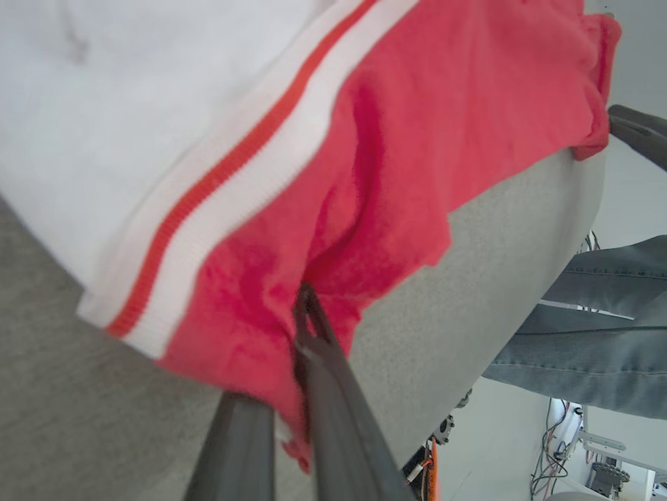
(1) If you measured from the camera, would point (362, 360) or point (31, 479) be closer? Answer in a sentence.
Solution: From the camera's viewpoint, the closer of point (362, 360) and point (31, 479) is point (31, 479).
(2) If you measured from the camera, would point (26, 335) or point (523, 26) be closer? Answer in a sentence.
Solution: From the camera's viewpoint, the closer of point (26, 335) and point (523, 26) is point (26, 335).
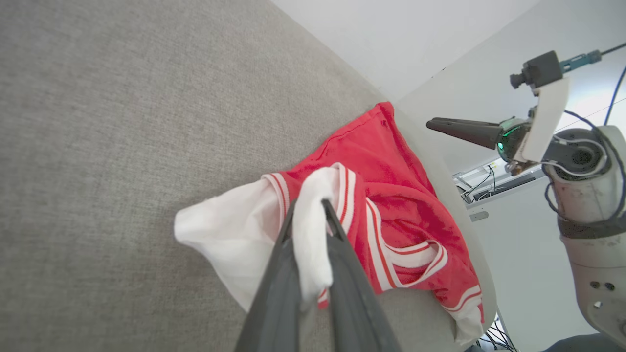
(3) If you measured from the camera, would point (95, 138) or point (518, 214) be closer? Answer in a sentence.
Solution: From the camera's viewpoint, the closer of point (95, 138) and point (518, 214) is point (95, 138).
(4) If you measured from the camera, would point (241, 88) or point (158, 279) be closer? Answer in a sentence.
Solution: From the camera's viewpoint, the closer of point (241, 88) and point (158, 279) is point (158, 279).
